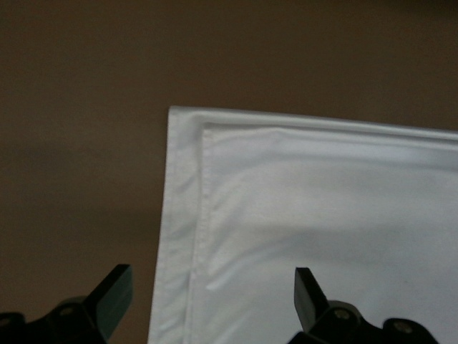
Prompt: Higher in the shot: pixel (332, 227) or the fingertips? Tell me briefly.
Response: Pixel (332, 227) is higher in the shot.

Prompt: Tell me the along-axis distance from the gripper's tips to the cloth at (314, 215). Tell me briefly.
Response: Around 14.7 centimeters forward.

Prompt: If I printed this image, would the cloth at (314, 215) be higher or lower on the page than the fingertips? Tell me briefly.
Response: The cloth at (314, 215) is higher in the image.

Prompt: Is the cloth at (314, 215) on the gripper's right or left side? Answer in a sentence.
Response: For the cloth at (314, 215), it's right.

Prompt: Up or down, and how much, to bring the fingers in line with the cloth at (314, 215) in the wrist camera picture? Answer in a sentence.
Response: Go 0.4 centimeters up.

